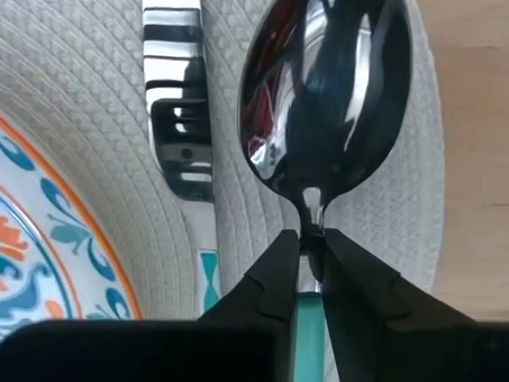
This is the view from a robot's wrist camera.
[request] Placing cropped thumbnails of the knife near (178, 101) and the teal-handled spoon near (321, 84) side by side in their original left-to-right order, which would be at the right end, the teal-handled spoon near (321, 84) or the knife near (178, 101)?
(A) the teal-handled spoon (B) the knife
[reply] A
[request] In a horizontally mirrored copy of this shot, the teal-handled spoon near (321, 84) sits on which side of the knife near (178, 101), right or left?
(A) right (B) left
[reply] B
